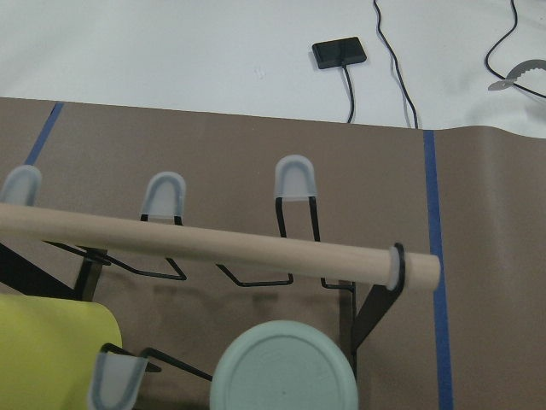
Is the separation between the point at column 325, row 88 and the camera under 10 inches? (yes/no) No.
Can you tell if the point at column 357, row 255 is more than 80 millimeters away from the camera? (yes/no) Yes.
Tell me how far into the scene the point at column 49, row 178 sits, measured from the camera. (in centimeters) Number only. 39.8
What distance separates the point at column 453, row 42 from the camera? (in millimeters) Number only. 616
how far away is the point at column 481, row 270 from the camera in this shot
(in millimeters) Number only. 332
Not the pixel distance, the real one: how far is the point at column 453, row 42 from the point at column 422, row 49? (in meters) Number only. 0.053
